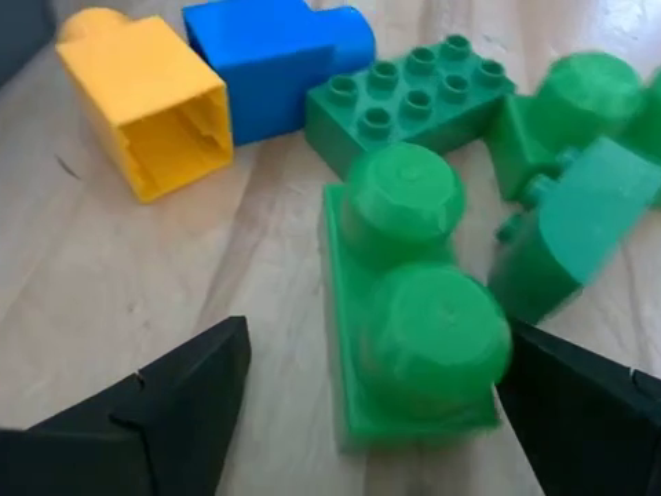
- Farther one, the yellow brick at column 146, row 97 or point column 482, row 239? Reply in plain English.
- Point column 482, row 239 is the farther one.
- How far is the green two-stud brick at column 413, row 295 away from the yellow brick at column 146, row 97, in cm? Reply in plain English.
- About 8.1 cm, straight-line.
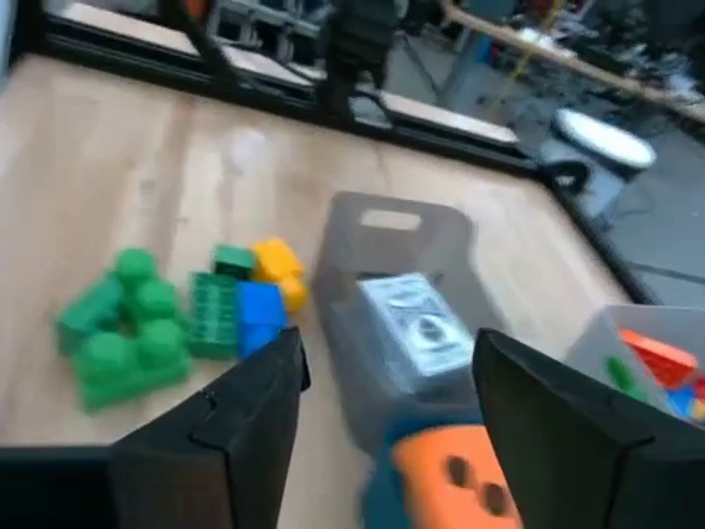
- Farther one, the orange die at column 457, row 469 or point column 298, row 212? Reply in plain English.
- Point column 298, row 212 is the farther one.
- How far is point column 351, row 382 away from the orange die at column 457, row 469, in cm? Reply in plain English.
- About 12.2 cm, straight-line.
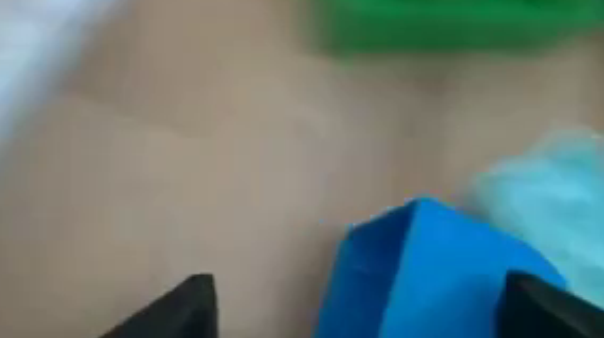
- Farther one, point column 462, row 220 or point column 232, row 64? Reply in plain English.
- Point column 232, row 64 is the farther one.
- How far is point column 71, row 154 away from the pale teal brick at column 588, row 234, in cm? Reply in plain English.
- About 9.8 cm, straight-line.
